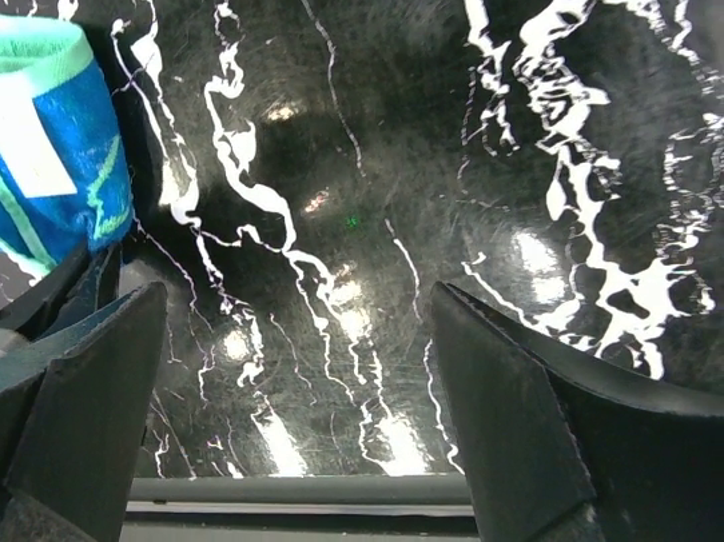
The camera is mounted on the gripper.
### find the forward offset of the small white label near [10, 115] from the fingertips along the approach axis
Approx. 10.4 cm

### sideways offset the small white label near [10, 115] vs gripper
12.6 cm to the left

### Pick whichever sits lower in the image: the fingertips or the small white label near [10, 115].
The fingertips

